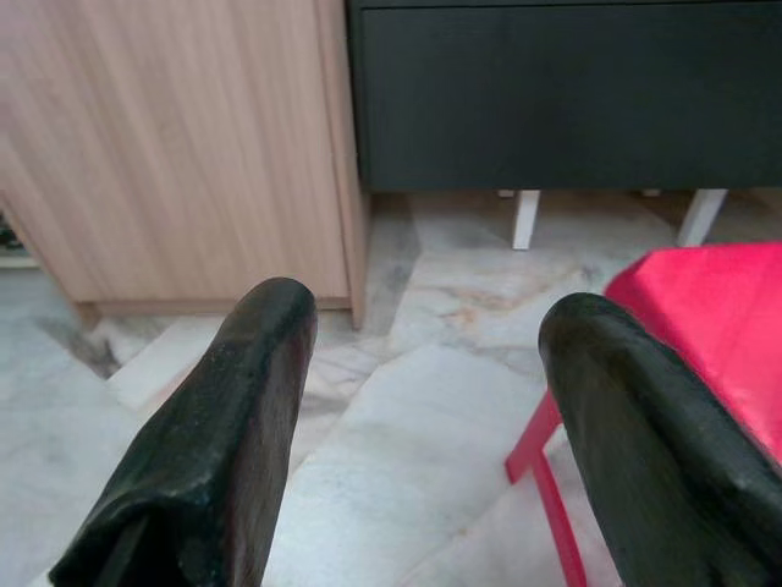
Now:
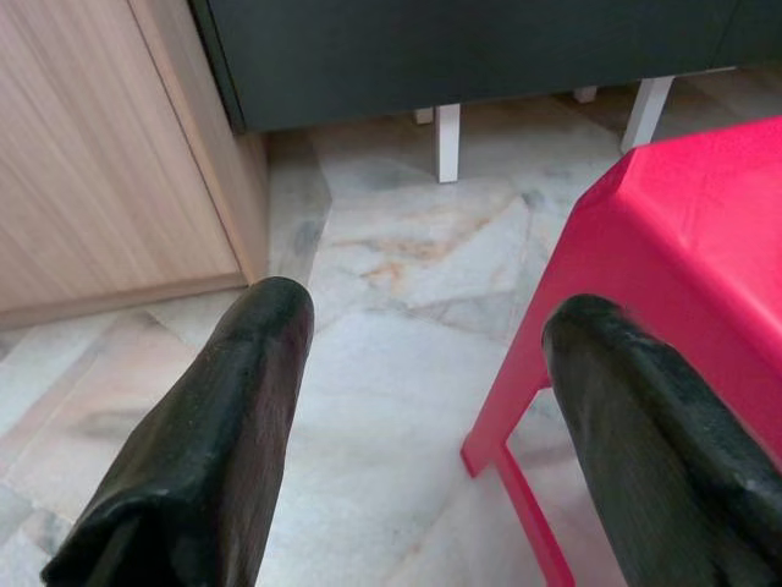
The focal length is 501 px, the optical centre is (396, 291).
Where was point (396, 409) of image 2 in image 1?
[457, 424]
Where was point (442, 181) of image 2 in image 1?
[515, 248]
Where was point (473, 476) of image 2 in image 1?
[513, 483]
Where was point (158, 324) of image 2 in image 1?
hidden
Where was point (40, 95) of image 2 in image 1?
[252, 155]
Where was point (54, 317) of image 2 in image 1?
[199, 310]
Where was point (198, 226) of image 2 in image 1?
[327, 257]
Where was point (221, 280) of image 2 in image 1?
[330, 302]
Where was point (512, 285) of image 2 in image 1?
hidden
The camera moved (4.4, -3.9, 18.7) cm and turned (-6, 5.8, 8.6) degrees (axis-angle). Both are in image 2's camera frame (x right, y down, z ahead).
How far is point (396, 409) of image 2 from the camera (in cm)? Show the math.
Same point in image 1: (457, 424)
Lens distortion: small
Without the rotation = (457, 424) rotated by (6, -5.8, -8.6) degrees = (420, 362)
Shift in y = 362 - 409 = -47 px
Pixels from centre = 362 - 291 = 71 px
Depth = (focal length × move down - pixels from centre × move ahead) / shift = (501 × (-3.9) - 71 × 18.7) / (-47) = (-1953.9 - 1327.7) / (-47) = -3281.6 / (-47) = 69.8 cm
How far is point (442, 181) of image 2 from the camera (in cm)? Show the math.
Same point in image 1: (515, 248)
Lens distortion: small
Without the rotation = (515, 248) rotated by (6, -5.8, -8.6) degrees = (453, 182)
Shift in x = 453 - 442 = 11 px
Pixels from centre = 453 - 396 = 57 px
Depth = (focal length × move right - pixels from centre × move ahead) / shift = (501 × 4.4 - 57 × 18.7) / 11 = (2204.4 - 1065.9) / 11 = 1138.5 / 11 = 103.5 cm
